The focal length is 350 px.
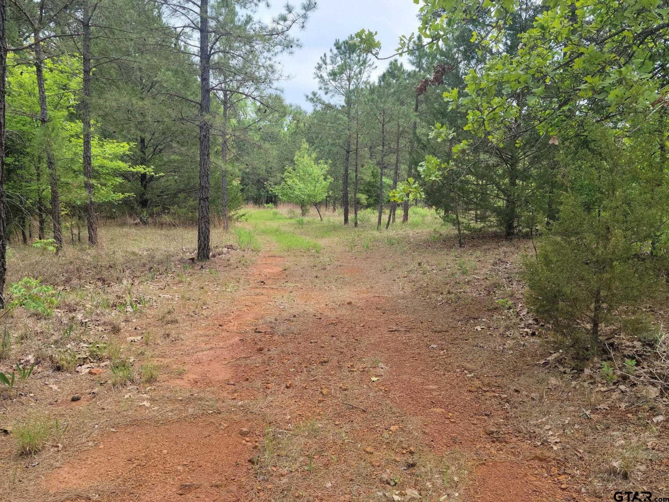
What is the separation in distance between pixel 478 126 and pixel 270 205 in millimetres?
38780

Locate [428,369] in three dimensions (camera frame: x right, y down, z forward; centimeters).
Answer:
(121, 152, 452)

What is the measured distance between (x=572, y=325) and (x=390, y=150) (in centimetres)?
2206

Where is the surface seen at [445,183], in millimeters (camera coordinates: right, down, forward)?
(3987, -2410, 12602)

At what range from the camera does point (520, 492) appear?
256 centimetres

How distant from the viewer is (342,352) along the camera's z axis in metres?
5.07

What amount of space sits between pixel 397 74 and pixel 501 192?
37.4 ft

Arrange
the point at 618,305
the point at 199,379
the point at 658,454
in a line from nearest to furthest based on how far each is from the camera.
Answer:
the point at 658,454 < the point at 618,305 < the point at 199,379

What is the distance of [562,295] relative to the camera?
385cm

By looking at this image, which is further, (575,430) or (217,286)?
(217,286)

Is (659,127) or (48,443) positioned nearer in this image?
(48,443)

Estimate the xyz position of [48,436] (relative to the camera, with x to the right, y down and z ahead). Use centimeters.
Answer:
(-253, 164, 311)

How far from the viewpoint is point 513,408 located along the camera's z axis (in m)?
3.57

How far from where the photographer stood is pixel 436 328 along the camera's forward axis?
5.84 metres

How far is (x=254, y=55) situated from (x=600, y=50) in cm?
919

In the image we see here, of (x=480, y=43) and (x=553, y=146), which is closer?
(x=480, y=43)

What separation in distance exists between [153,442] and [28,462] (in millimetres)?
914

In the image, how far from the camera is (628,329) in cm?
350

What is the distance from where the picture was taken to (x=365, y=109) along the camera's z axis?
66.6 ft

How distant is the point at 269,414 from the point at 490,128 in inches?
153

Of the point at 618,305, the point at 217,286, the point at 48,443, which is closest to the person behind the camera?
the point at 48,443

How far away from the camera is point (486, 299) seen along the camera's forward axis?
6.73 metres

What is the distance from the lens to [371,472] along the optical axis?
2824 mm
